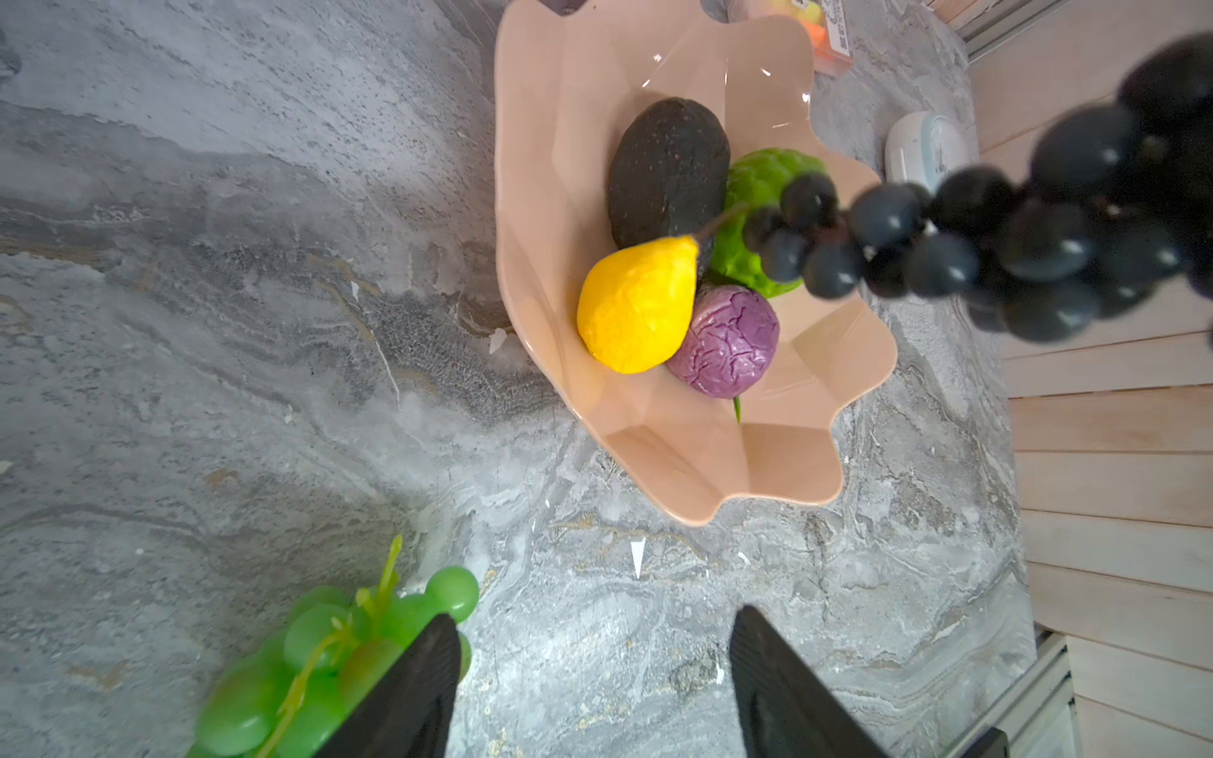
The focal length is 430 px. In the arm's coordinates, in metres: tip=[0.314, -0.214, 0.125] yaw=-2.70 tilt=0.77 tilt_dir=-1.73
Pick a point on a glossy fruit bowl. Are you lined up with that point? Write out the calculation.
Glossy fruit bowl: pixel (577, 131)
Where the gripper would land if lowered straight down: (469, 544)
Gap right in the picture ≈ 0.036 m
Gap up in the picture ≈ 0.182 m
Picture right, in the arm's axes = (cos(yaw), sin(yaw)) = (cos(-2.70), sin(-2.70)) = (-0.904, -0.427)
Picture up, in the arm's axes = (-sin(yaw), cos(yaw)) = (0.427, -0.904)
Move = gap right · picture right + gap up · picture up = 0.036 · (-0.904, -0.427) + 0.182 · (0.427, -0.904) = (0.045, -0.180) m
Goal = tip + move = (0.314, -0.214) + (0.045, -0.180) = (0.359, -0.394) m
Distance to move = √(0.045² + (-0.180)²) = 0.186 m
Lined up (within 0.02 m)? 0.186 ≥ 0.02, so no
